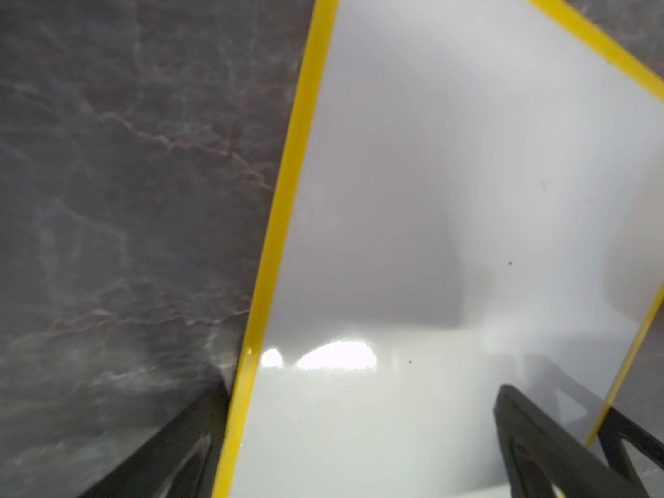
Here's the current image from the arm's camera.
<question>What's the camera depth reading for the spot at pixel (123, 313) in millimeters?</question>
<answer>85</answer>
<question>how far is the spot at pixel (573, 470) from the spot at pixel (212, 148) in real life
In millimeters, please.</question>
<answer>115</answer>
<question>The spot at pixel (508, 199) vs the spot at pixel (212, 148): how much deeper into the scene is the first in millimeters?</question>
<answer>20</answer>
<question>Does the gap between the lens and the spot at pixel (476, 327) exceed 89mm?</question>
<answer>Yes</answer>
